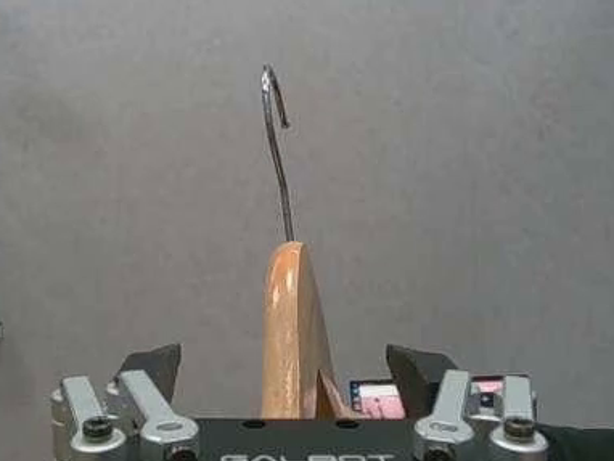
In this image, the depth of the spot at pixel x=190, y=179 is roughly 1.41 metres.
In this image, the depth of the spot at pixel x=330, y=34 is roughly 1.48 metres.
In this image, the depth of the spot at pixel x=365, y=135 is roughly 1.45 metres.
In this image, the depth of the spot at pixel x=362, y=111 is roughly 1.45 metres.
